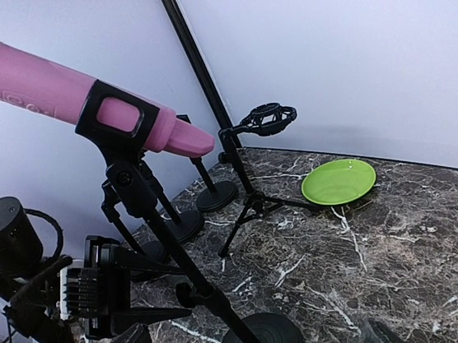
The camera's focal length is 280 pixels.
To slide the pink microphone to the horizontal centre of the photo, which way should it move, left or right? Right
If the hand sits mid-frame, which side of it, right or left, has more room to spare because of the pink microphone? Right
